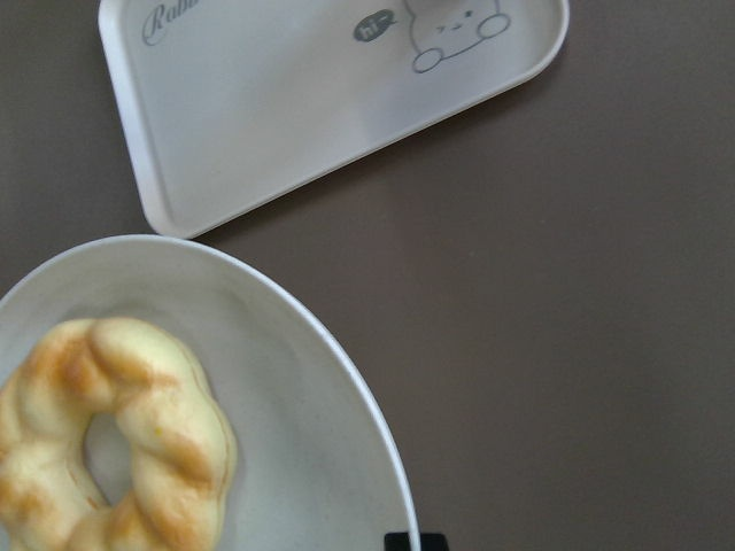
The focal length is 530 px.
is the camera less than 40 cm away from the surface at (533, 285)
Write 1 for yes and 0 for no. 1
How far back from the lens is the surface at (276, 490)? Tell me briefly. Roughly 18.4 cm.
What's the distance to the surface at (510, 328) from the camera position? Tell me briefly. The surface at (510, 328) sits about 28.5 cm away.
